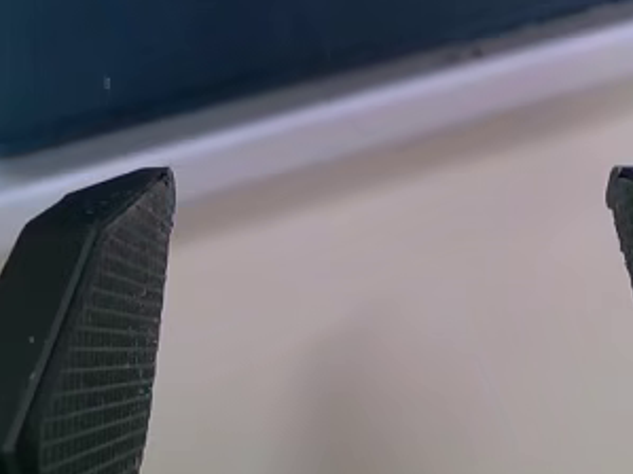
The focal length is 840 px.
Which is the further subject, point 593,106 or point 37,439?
point 593,106

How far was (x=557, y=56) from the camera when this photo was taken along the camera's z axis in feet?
0.507

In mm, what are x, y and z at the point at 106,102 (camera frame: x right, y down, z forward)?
(-33, -22, 132)

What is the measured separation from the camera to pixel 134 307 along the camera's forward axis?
3.29 inches

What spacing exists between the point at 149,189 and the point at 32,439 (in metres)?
0.035

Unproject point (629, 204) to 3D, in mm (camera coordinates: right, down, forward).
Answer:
(36, -4, 96)

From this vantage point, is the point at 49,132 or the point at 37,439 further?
the point at 49,132

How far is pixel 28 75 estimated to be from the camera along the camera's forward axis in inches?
5.15

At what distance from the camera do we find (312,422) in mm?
138

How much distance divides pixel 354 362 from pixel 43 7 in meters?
0.077

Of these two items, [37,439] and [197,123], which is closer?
[37,439]

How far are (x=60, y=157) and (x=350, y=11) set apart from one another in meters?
0.054

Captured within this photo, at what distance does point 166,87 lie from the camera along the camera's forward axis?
0.436 feet

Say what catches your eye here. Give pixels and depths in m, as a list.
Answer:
- box wall (288, 142): 0.146 m

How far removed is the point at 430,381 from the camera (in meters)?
0.142

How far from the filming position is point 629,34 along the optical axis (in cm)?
15.7

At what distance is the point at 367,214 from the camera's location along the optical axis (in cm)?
15.3

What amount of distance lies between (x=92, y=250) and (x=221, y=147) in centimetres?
6.8
